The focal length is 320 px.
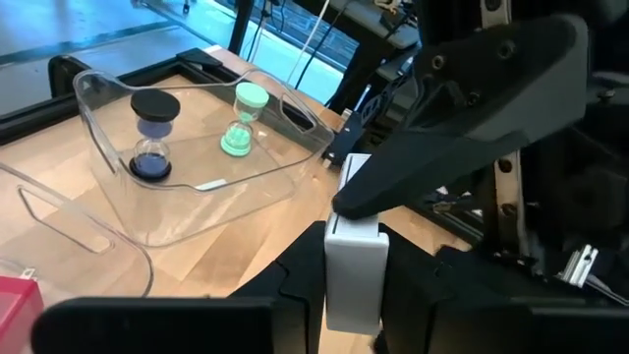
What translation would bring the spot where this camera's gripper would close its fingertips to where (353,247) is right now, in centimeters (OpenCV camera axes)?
(-0.1, -0.2, -2.6)

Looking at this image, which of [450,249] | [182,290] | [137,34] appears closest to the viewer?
[450,249]

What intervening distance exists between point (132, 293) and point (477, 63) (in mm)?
319

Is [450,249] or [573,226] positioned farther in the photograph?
[450,249]

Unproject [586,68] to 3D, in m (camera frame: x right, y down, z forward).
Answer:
(0.074, -0.031, 0.087)

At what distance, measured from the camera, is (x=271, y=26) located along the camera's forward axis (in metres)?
2.658

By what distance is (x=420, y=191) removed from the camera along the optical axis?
3.44 inches

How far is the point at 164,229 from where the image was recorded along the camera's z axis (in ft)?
1.123

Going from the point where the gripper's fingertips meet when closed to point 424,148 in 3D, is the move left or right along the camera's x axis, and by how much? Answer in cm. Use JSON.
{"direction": "right", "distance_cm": 2.1}

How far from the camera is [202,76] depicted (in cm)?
55.3

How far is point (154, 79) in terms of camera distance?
0.507m

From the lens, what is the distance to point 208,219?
37.4cm

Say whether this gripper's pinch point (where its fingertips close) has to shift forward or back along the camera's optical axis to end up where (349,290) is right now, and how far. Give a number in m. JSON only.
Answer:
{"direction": "back", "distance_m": 0.020}

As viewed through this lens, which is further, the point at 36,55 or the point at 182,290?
the point at 36,55

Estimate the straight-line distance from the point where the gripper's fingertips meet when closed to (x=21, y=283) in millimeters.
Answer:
244

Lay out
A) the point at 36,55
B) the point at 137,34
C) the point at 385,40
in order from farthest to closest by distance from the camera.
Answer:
the point at 137,34 → the point at 36,55 → the point at 385,40

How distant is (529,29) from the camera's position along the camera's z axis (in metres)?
0.093

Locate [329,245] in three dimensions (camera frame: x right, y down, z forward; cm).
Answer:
(0.3, 1.7, 8.4)

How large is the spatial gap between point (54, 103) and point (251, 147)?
24.7 centimetres

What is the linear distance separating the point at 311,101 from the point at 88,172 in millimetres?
446

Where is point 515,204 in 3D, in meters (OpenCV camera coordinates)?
(0.082, 0.010, 0.131)

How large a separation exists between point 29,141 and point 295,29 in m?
2.603

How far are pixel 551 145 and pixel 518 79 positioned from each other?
0.037 m

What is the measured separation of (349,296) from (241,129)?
399mm

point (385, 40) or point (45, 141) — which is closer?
point (45, 141)

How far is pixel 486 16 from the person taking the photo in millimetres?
117

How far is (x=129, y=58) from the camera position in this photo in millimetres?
2013
